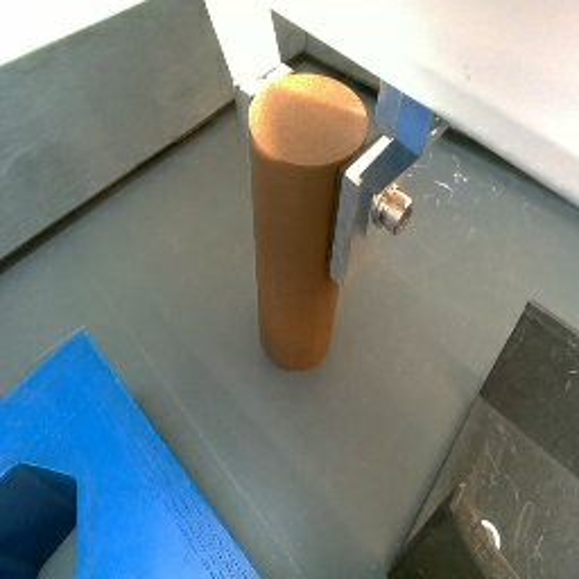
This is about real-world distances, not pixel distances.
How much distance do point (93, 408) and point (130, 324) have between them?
84mm

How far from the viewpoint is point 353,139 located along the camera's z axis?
114 mm

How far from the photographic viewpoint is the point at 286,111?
0.393 feet

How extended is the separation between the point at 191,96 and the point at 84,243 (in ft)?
0.402

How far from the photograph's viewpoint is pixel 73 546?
0.492ft

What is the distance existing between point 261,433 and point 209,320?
0.199 ft

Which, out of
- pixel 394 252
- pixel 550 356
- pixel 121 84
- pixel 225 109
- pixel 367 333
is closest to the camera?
pixel 550 356

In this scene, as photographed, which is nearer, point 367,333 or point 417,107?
point 417,107

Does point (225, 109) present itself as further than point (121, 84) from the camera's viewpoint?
Yes

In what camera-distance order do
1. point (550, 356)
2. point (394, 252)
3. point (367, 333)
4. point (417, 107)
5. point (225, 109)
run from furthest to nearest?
point (225, 109), point (394, 252), point (367, 333), point (550, 356), point (417, 107)

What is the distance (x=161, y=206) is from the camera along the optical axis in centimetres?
25.5

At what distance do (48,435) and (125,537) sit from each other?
0.138 ft

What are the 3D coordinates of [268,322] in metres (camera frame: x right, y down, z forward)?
(-0.007, 0.011, 0.170)

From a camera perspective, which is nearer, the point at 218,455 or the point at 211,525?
the point at 211,525

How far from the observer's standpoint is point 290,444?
0.552 ft

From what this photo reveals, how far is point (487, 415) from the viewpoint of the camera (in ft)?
0.539

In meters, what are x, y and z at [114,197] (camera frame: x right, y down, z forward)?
(-0.125, -0.052, 0.261)

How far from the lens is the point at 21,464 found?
118 millimetres

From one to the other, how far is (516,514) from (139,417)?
15.2cm

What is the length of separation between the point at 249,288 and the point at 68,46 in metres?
0.177

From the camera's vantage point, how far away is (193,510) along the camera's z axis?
0.108m

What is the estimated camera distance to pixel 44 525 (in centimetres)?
13.8

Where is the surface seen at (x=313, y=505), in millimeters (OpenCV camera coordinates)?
(13, 70, 155)
